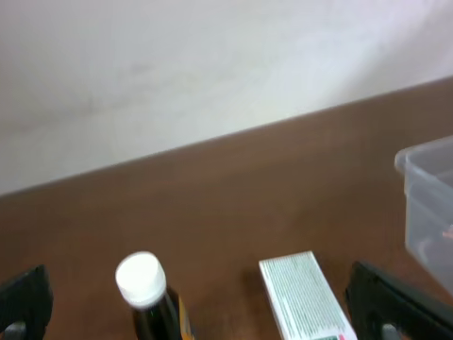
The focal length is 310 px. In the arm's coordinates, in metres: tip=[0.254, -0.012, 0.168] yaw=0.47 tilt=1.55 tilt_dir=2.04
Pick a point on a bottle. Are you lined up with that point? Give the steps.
Bottle: pixel (154, 300)
Going straight down, the gripper lands: below the image
Error right in the image ≈ -0.043 m
Error up in the image ≈ 0.054 m
Image right, in the arm's axes = (cos(yaw), sin(yaw)) = (cos(0.47), sin(0.47)) = (0.892, 0.453)
Image up, in the arm's axes = (-sin(yaw), cos(yaw)) = (-0.453, 0.892)
Move = error right * image right + error up * image up = -0.043 * (0.892, 0.453) + 0.054 * (-0.453, 0.892) = (-0.063, 0.029) m
Goal = tip + move = (0.254, -0.012) + (-0.063, 0.029) = (0.191, 0.017) m
Length of the move = sqrt((-0.063)^2 + 0.029^2) = 0.069 m
Lined up (within 0.02 m)? 0.069 >= 0.02, so no
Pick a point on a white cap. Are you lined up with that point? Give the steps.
White cap: pixel (139, 273)
Going straight down, the gripper lands: below the image
Error right in the image ≈ -0.047 m
Error up in the image ≈ 0.059 m
Image right, in the arm's axes = (cos(yaw), sin(yaw)) = (cos(0.47), sin(0.47)) = (0.892, 0.453)
Image up, in the arm's axes = (-sin(yaw), cos(yaw)) = (-0.453, 0.892)
Move = error right * image right + error up * image up = -0.047 * (0.892, 0.453) + 0.059 * (-0.453, 0.892) = (-0.069, 0.031) m
Goal = tip + move = (0.254, -0.012) + (-0.069, 0.031) = (0.185, 0.019) m
Length of the move = sqrt((-0.069)^2 + 0.031^2) = 0.076 m
Lined up (within 0.02 m)? 0.076 >= 0.02, so no
